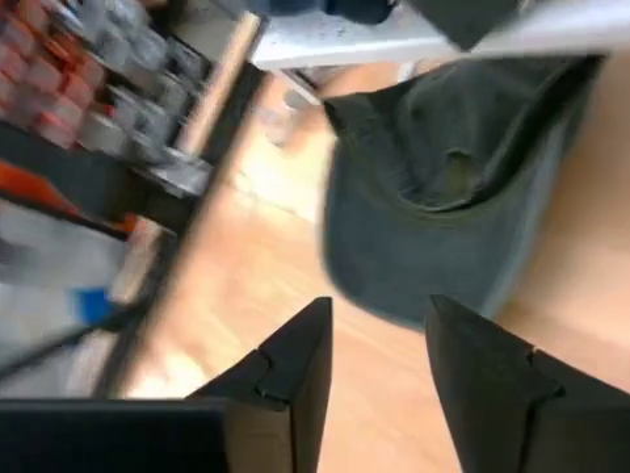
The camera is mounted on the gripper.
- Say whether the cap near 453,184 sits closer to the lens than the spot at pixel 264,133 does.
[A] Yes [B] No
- [A]
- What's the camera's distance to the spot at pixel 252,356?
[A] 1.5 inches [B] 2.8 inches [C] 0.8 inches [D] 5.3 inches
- [B]
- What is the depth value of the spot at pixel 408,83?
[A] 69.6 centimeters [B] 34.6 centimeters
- [B]
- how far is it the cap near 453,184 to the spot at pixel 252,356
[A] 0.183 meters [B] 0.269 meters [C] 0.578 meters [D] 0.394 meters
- [B]
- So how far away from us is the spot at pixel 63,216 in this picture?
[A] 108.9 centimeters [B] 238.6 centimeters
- [B]
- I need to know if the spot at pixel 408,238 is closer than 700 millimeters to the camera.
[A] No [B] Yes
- [B]
